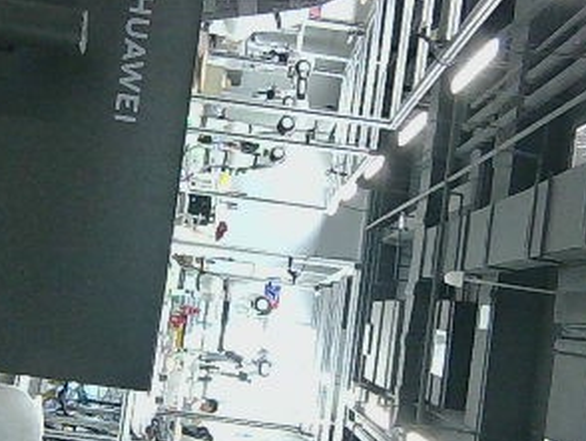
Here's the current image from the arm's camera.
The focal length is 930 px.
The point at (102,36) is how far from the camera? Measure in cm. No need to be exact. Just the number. 75
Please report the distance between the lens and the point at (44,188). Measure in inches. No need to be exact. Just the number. 29
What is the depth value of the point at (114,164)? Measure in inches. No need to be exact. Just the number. 29
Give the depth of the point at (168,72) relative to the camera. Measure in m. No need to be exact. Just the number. 0.75
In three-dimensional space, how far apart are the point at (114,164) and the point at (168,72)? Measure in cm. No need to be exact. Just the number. 9
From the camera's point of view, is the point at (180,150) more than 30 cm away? Yep.
